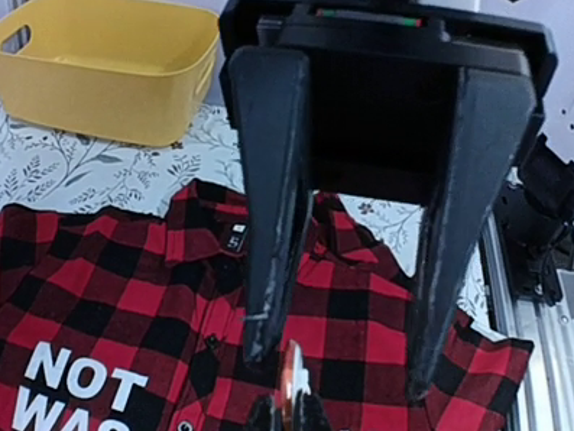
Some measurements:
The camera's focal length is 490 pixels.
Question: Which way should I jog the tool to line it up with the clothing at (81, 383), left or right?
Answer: left

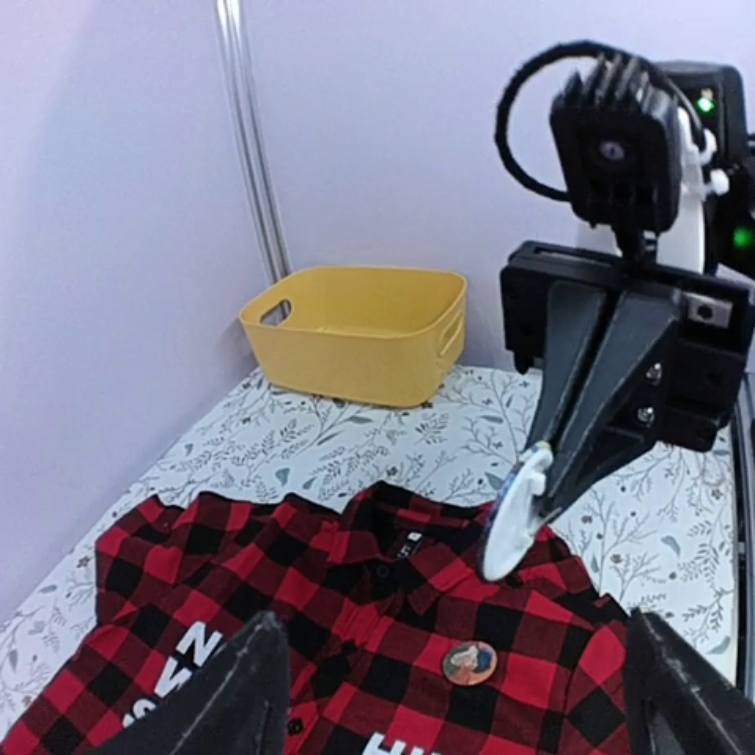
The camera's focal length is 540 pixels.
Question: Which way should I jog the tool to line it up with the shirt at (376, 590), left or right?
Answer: left

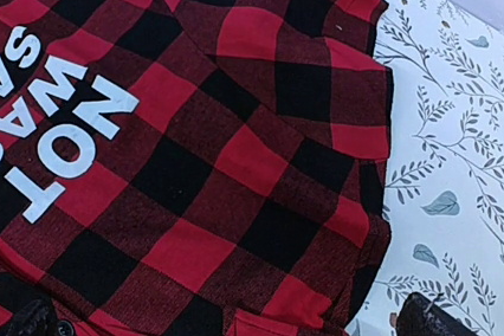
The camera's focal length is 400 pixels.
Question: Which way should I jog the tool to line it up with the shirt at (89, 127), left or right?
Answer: left

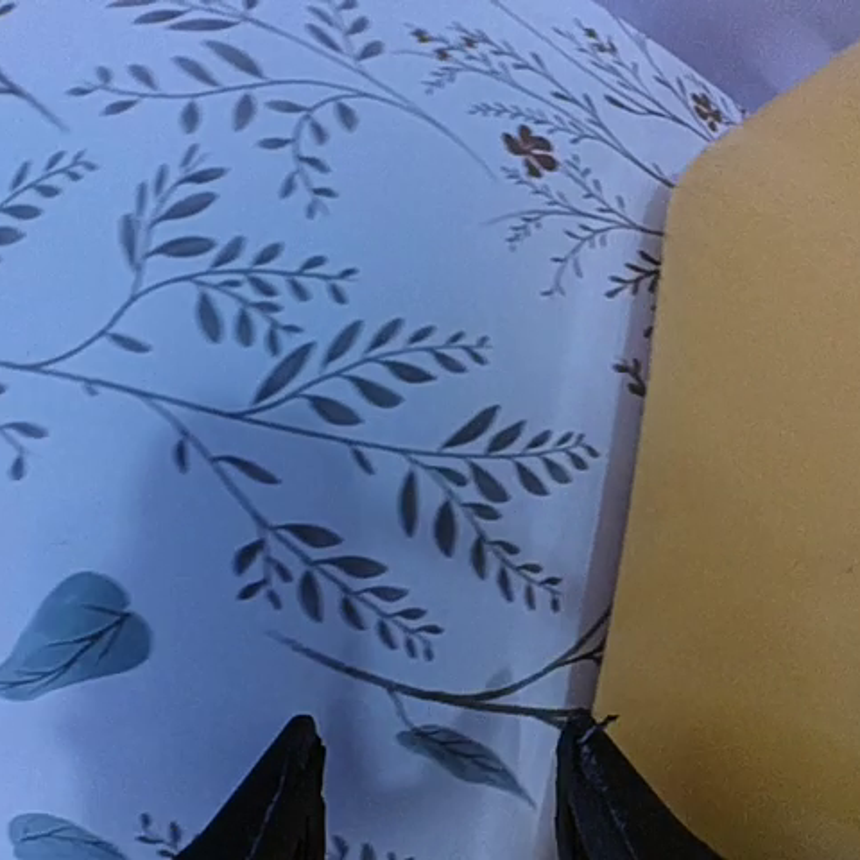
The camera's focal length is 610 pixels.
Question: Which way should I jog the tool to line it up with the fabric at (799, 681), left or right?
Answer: right

